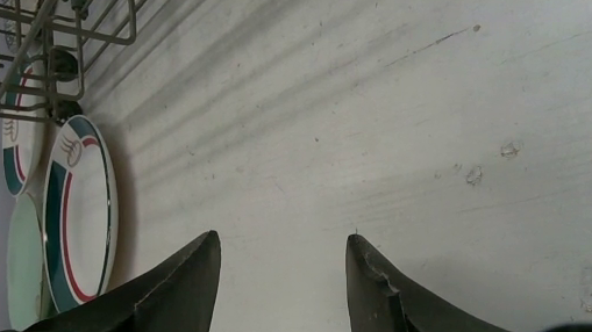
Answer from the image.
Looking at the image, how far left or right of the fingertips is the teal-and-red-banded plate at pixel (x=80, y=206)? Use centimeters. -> left by 22.4 cm
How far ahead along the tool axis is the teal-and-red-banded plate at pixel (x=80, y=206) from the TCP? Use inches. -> 8.1 in
